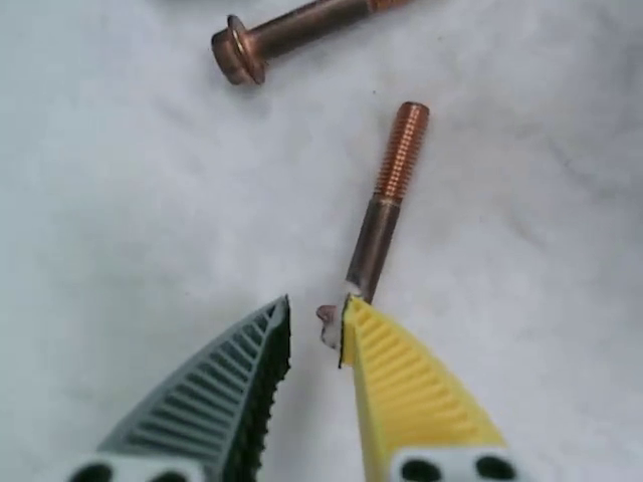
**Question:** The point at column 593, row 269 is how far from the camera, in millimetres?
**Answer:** 128 mm.

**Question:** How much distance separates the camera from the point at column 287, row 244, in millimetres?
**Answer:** 144 mm.

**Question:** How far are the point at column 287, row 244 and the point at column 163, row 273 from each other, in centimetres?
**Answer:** 4.5 cm.

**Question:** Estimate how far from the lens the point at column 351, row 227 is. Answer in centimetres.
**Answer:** 14.0 cm.

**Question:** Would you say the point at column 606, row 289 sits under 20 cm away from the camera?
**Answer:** Yes.

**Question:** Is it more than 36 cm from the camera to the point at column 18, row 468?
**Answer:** No.

